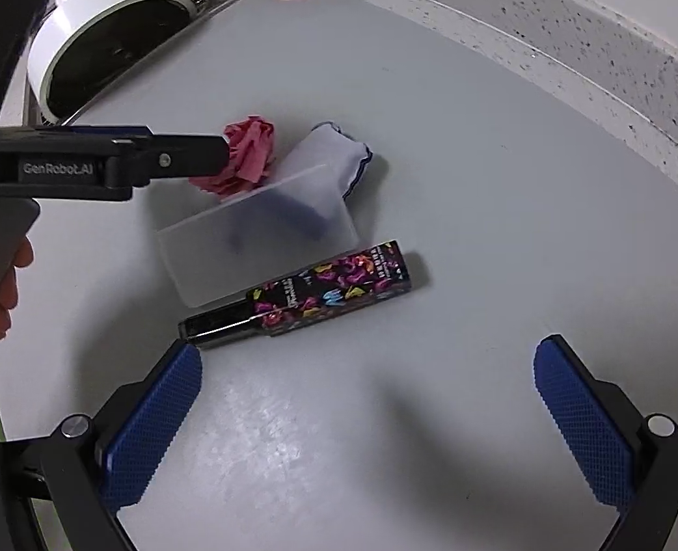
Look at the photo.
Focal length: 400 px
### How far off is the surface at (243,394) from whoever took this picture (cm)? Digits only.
20.5

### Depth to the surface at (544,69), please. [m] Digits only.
0.244

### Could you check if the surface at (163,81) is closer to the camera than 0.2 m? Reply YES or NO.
NO

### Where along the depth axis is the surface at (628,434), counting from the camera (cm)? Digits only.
6.2

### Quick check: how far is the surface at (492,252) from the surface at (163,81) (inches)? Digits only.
13.7

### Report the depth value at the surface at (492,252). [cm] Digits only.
20.4

